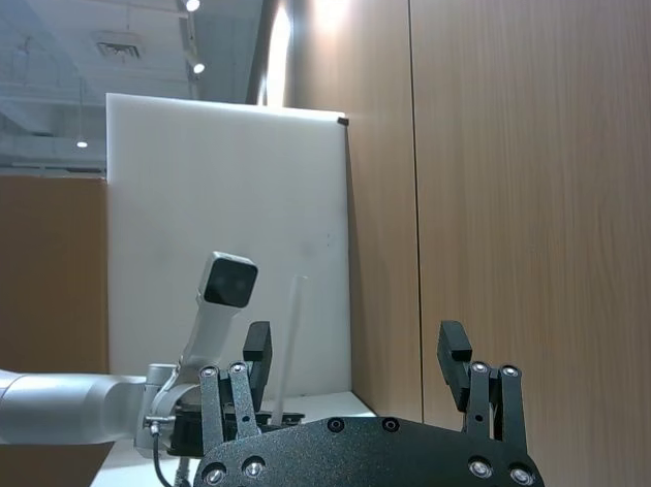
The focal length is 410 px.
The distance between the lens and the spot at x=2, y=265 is 76 centimeters.
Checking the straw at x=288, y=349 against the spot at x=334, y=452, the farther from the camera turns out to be the straw at x=288, y=349.
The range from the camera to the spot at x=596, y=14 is 33 centimeters.
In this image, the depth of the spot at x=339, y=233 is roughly 96 centimeters.
